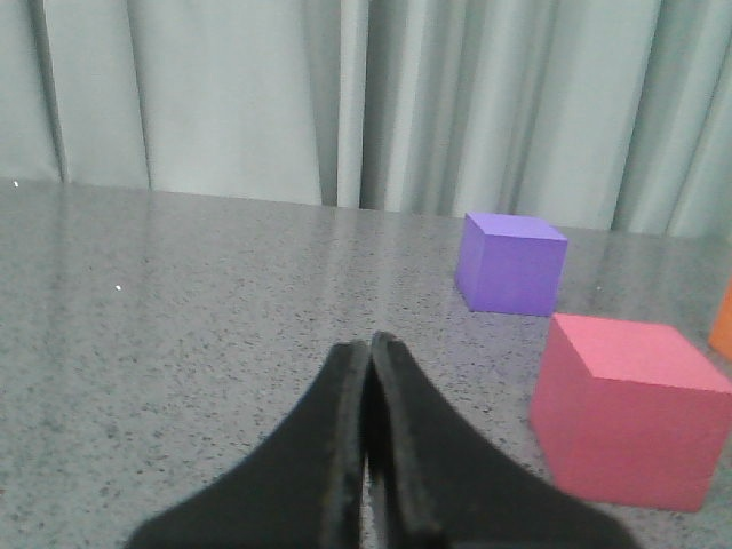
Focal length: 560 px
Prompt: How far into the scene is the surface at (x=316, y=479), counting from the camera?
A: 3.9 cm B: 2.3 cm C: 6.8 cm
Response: C: 6.8 cm

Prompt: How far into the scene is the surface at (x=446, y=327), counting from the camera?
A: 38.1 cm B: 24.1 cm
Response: A: 38.1 cm

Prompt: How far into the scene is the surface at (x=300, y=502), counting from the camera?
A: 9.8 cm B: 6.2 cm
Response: B: 6.2 cm

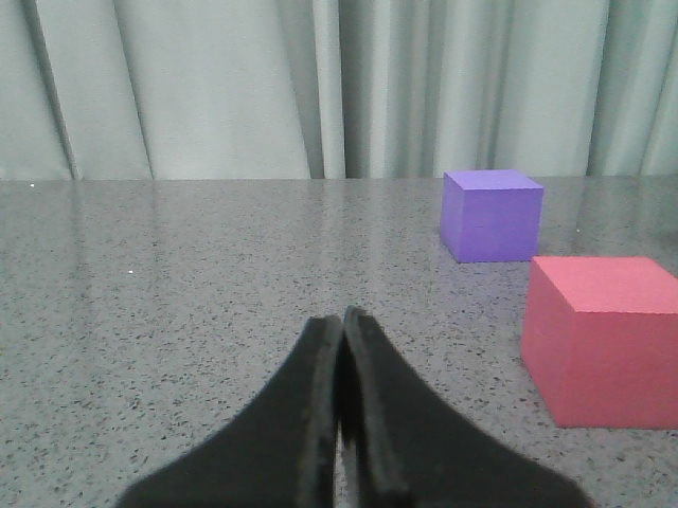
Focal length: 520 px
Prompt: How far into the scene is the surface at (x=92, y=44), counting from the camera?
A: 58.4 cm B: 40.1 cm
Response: A: 58.4 cm

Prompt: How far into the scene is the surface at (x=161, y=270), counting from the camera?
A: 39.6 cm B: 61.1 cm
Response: A: 39.6 cm

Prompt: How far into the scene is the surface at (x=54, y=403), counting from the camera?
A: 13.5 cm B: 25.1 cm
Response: B: 25.1 cm

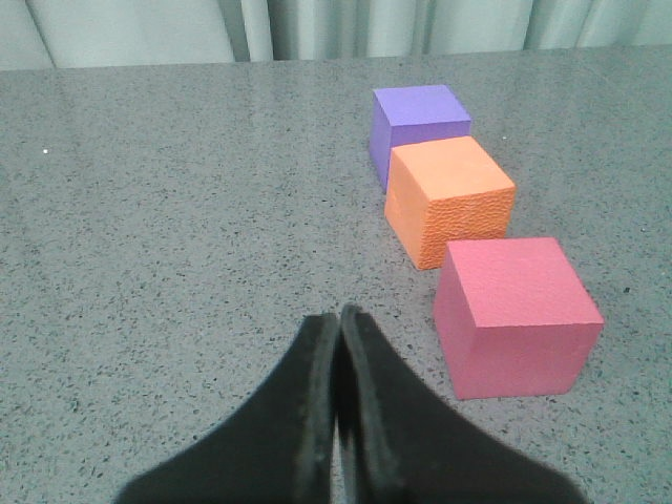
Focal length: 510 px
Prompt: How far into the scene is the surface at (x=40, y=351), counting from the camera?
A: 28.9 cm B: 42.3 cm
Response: A: 28.9 cm

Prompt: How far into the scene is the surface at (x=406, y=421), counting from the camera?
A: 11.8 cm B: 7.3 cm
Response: B: 7.3 cm

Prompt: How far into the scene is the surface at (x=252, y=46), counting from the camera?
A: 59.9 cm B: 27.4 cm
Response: A: 59.9 cm

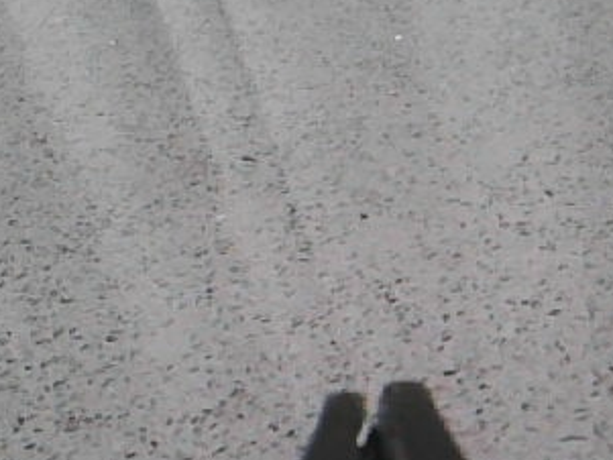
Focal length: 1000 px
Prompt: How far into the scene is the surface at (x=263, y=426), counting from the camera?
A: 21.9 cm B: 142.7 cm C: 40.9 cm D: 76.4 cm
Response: A: 21.9 cm

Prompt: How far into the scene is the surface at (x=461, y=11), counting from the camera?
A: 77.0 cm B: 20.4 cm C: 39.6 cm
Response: C: 39.6 cm

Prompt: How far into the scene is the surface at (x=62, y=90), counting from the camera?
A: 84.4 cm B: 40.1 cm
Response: B: 40.1 cm

